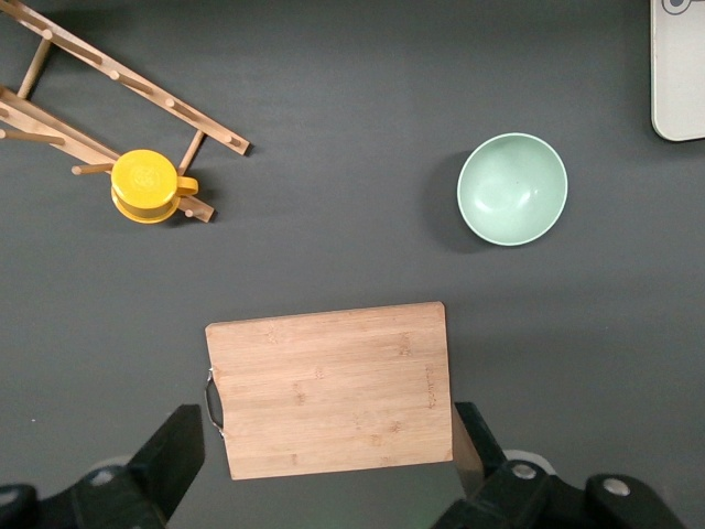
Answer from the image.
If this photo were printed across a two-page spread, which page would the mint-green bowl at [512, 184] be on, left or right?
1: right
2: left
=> 1: right
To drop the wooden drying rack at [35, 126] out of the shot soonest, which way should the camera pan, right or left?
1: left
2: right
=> 2: right
